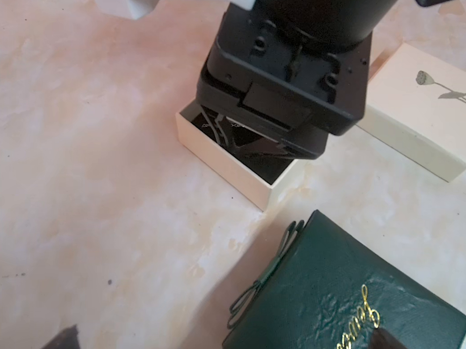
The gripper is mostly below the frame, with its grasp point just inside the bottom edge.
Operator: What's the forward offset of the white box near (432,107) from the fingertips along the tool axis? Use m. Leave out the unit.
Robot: 0.158
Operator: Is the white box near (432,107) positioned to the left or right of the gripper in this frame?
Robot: right
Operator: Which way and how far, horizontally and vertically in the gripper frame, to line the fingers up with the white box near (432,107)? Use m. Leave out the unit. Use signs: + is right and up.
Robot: (0.155, 0.025)
